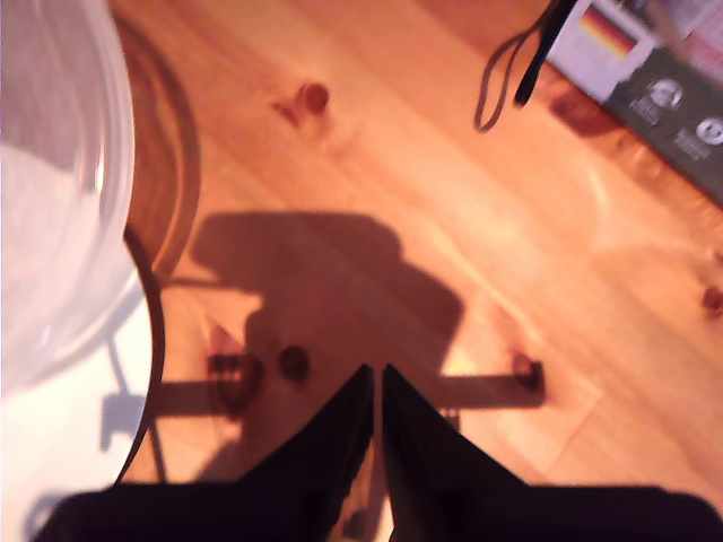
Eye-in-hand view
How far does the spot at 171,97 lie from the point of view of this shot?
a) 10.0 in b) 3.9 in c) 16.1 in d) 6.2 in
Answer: a
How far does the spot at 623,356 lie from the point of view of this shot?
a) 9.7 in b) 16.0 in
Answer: a
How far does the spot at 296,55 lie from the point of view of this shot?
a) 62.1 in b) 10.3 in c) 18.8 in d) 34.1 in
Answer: b
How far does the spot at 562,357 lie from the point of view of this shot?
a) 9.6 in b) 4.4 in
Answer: a
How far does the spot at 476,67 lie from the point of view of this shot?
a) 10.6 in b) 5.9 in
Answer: a
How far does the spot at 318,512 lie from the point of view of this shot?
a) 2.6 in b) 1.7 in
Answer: a
